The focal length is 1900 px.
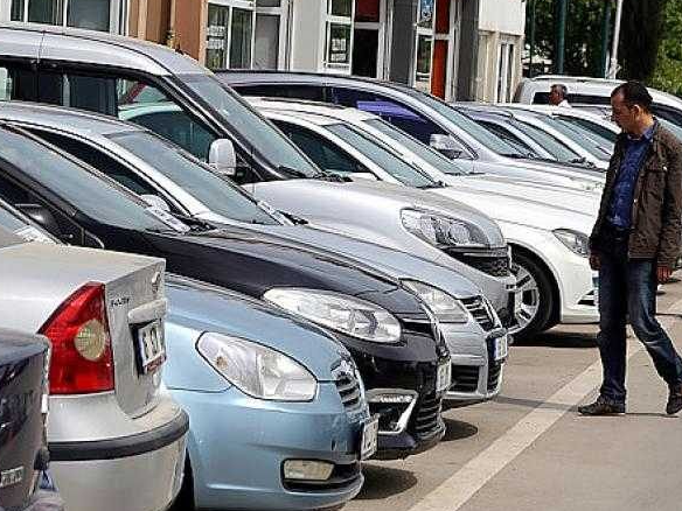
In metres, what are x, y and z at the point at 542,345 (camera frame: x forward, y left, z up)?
(14.54, -1.54, -0.69)

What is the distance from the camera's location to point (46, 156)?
26.2 ft

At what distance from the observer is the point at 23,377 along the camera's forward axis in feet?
14.1

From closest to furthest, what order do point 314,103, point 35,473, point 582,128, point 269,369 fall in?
point 35,473, point 269,369, point 314,103, point 582,128

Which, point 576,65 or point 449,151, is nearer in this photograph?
point 449,151

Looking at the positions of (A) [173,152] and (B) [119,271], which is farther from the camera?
(A) [173,152]

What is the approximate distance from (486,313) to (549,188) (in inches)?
258

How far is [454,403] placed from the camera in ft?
31.3

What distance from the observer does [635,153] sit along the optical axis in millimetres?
11134

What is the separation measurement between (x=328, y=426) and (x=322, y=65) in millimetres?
25881

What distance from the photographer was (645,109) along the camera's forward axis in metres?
11.2

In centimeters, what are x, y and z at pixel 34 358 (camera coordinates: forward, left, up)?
(438, 71, -24)

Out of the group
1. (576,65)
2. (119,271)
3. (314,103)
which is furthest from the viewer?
(576,65)

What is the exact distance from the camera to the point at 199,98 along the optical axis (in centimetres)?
1129

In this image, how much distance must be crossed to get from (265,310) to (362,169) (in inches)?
257

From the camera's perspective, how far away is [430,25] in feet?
134

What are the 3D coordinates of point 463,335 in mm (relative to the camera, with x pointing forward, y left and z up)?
(9527, -613, -402)

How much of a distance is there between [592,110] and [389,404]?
20.7 metres

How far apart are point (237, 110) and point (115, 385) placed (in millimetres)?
6060

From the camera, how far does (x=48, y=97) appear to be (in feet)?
37.1

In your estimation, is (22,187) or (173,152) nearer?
(22,187)

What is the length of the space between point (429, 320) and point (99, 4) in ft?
51.8

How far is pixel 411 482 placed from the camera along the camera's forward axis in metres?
9.01
